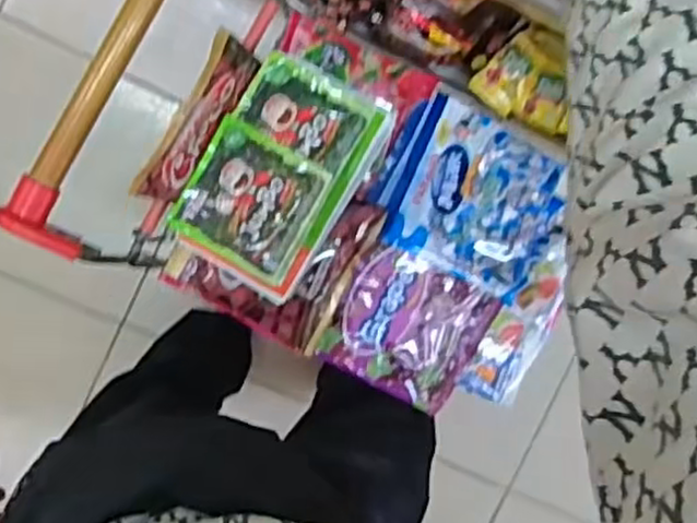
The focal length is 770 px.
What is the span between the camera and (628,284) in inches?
12.28

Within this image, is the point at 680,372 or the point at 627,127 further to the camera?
the point at 627,127

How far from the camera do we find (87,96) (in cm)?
68.6

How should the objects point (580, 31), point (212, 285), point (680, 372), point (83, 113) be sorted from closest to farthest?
point (680, 372), point (580, 31), point (83, 113), point (212, 285)

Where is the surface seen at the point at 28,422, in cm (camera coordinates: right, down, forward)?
(-55.8, 28.0, 135.5)

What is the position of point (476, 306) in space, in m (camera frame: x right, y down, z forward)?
(0.132, 0.046, 0.797)

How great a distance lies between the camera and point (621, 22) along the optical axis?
36.5 centimetres

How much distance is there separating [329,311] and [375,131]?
184mm

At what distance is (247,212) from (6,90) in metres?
0.776

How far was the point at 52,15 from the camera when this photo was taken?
136.1 cm

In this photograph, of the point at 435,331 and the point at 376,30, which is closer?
the point at 435,331

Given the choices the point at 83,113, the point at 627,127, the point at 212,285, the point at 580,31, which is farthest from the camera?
the point at 212,285

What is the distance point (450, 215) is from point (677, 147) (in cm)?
45.1

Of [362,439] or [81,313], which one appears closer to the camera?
[362,439]

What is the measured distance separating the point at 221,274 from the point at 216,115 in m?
0.158

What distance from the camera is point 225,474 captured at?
1.698 feet

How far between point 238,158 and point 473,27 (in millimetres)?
623

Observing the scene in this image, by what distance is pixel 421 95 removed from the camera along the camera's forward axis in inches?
30.71

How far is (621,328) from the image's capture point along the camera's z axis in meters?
0.333

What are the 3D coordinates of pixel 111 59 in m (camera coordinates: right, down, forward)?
(-0.211, -0.180, 0.687)

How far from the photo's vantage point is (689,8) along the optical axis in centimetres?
34.4

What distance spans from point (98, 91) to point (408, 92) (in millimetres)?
296

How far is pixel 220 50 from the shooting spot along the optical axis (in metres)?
0.673
